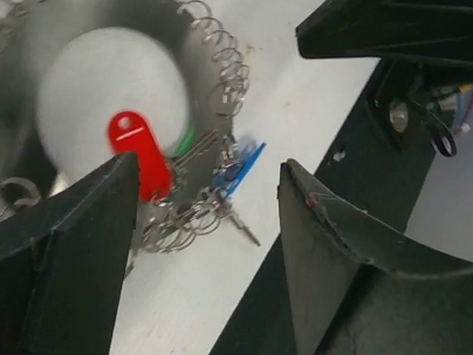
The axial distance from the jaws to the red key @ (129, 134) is 2.3 in.
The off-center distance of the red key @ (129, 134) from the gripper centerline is 1.7 in left.
